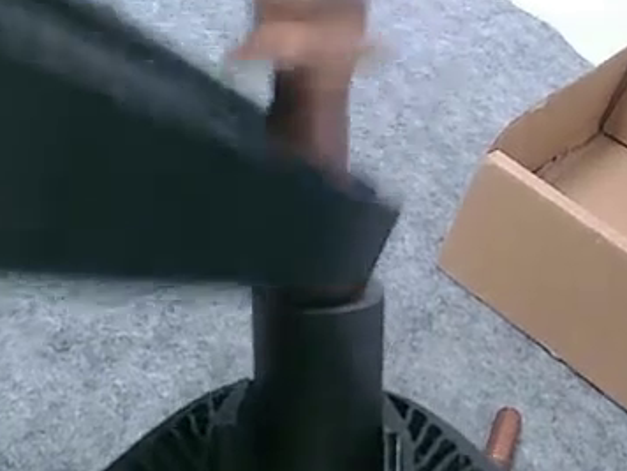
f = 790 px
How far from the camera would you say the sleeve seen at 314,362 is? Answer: 107 millimeters
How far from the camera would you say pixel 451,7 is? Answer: 546 millimeters
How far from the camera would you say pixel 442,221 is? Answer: 384 millimeters
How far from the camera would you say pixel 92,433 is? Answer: 268 millimeters
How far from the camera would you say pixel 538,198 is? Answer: 305 millimeters
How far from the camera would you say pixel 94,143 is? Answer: 73 millimeters
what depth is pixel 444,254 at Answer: 352 millimeters
